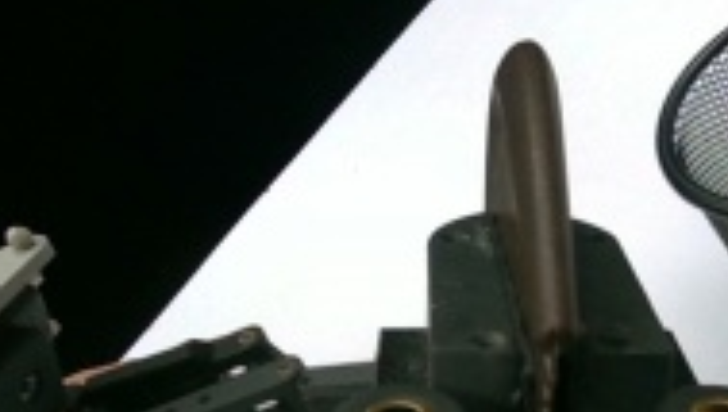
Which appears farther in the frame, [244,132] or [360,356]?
[244,132]

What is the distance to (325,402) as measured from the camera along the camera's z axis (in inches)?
8.74

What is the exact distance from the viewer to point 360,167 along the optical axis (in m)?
0.553

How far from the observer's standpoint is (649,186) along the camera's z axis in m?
0.376

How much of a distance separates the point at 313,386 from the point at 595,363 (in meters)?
0.156

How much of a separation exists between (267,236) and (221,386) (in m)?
0.336

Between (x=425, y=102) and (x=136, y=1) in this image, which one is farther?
(x=136, y=1)

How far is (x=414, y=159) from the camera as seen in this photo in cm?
51.7

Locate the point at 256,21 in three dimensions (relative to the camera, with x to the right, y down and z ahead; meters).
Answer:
(-0.163, -0.287, 1.332)

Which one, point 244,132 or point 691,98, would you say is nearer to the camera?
point 691,98

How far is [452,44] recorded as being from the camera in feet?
1.910

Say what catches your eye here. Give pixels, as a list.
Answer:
- comb (529, 186)

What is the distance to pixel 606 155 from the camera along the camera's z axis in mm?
408

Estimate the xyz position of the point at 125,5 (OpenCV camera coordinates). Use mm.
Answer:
(-331, -280, 1220)

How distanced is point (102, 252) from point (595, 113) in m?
0.973

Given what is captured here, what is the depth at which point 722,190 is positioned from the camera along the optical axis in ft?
0.840

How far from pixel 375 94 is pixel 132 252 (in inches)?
30.69

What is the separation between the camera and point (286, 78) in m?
1.379
